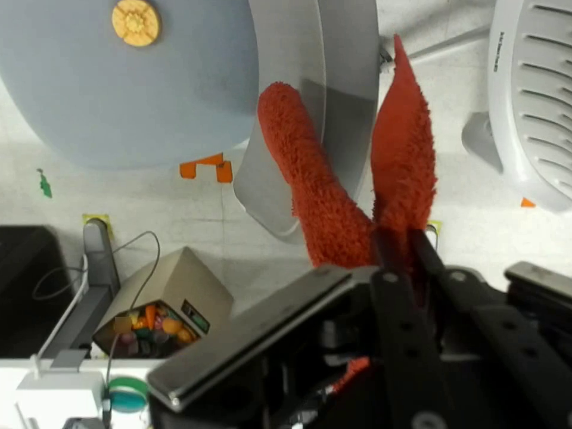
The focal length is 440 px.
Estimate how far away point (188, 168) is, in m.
1.311
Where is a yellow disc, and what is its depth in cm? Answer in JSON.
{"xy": [145, 25], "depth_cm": 69.6}
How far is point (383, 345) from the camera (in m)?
0.089
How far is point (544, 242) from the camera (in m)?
1.462
